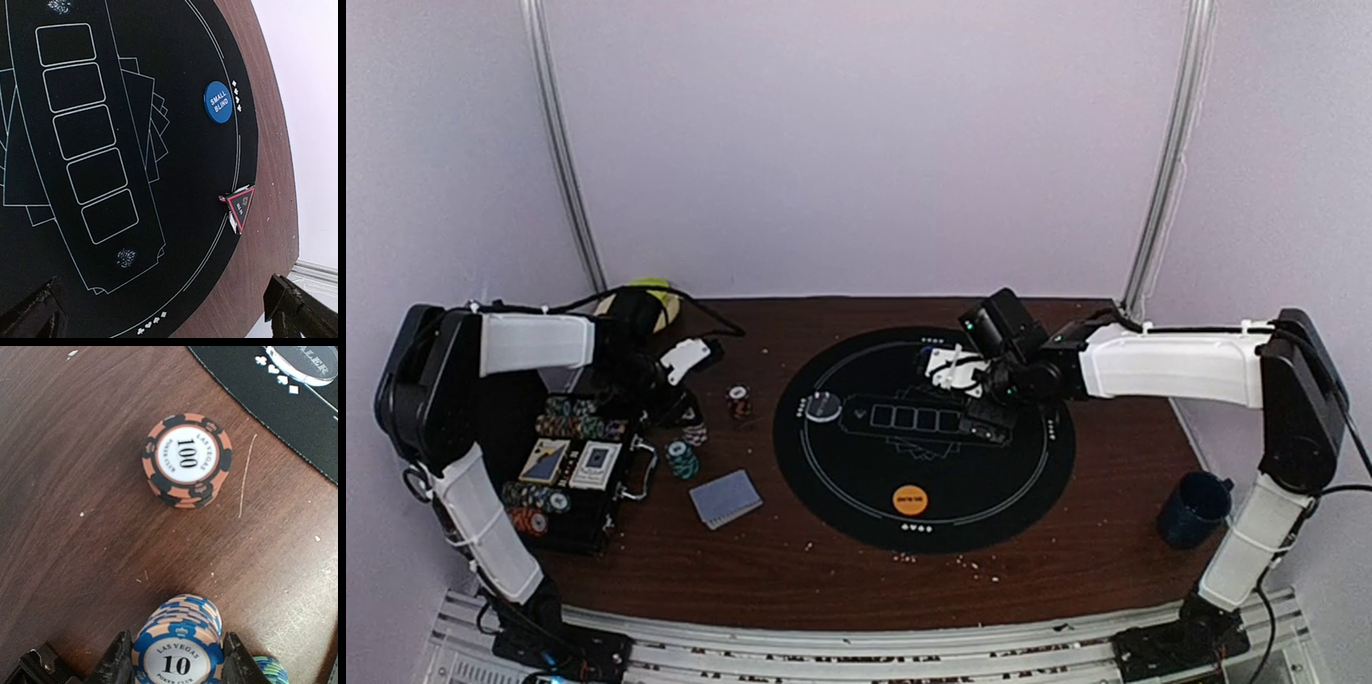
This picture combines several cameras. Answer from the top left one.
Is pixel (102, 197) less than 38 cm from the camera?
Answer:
Yes.
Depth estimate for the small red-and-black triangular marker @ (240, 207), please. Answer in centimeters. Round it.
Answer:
29 cm.
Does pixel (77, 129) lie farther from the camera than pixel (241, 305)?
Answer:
No.
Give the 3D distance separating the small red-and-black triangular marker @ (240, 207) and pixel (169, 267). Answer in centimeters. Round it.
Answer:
12 cm.
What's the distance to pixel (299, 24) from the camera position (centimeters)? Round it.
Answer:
30 cm.
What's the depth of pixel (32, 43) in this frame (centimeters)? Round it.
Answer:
14 cm.
